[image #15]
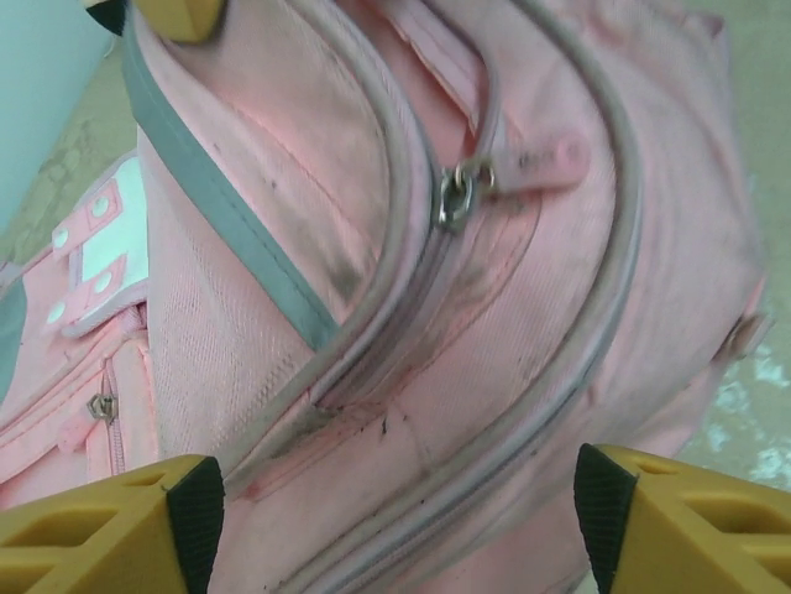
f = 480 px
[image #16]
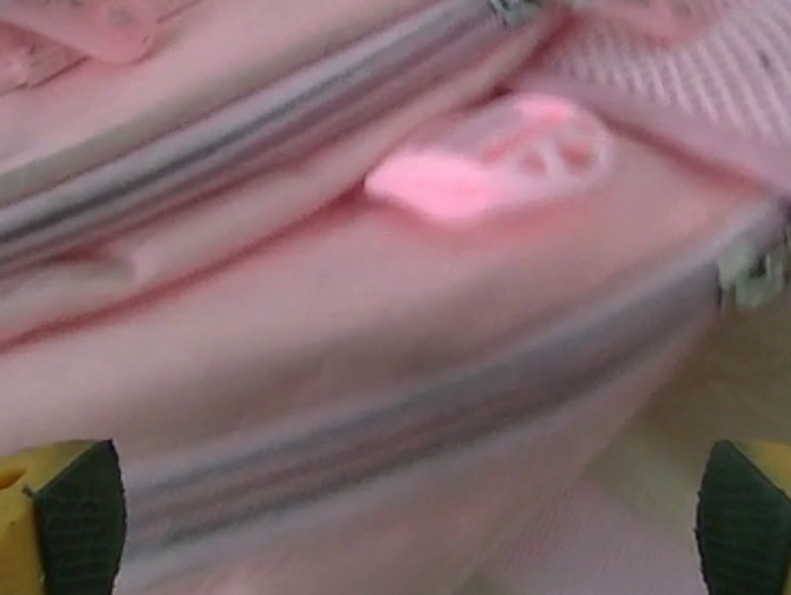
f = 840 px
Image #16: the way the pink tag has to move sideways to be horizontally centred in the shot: left.
